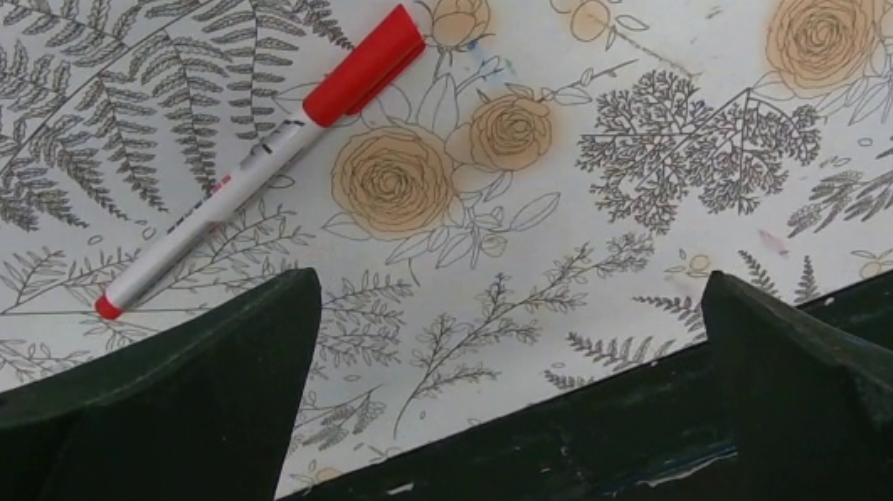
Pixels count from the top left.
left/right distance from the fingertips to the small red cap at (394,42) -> The left-right offset of the small red cap at (394,42) with respect to the end effector is 3.4 cm to the left.
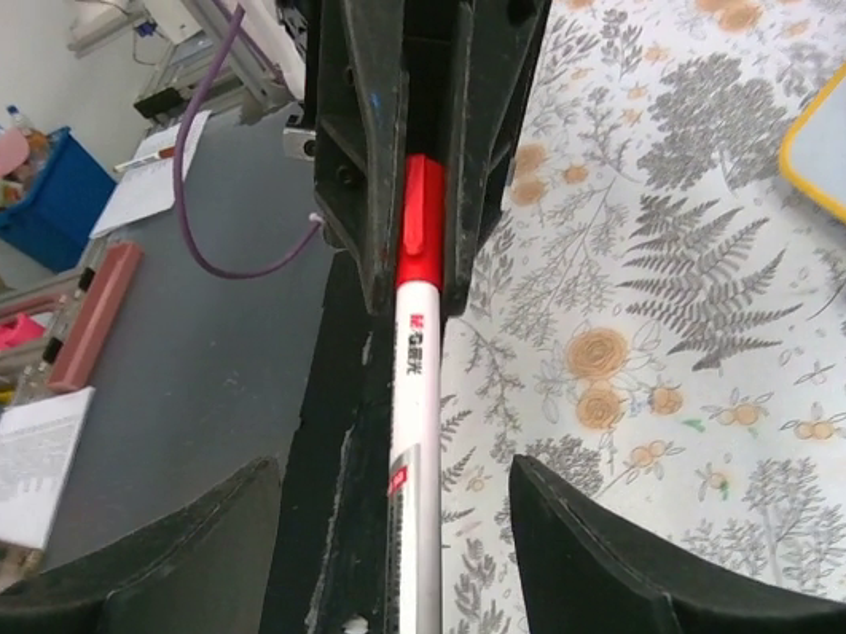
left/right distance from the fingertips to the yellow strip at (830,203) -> The left-right offset of the yellow strip at (830,203) with respect to the end effector is 25.1 cm to the right.
